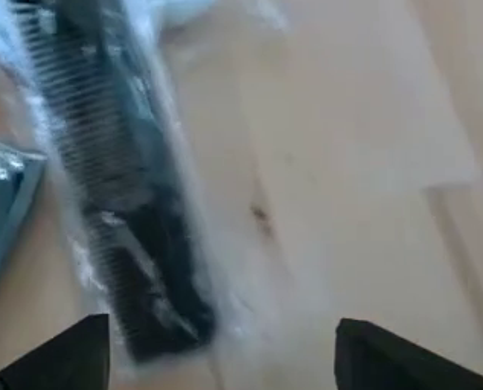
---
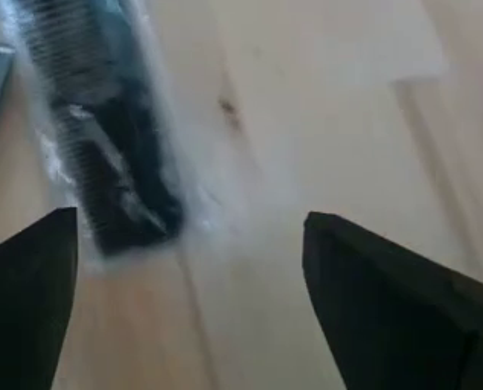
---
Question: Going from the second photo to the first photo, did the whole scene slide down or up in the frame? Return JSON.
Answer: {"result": "down"}

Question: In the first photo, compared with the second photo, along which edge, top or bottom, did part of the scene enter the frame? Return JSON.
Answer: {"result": "top"}

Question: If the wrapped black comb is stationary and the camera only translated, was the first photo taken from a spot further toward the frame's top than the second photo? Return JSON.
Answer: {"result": "yes"}

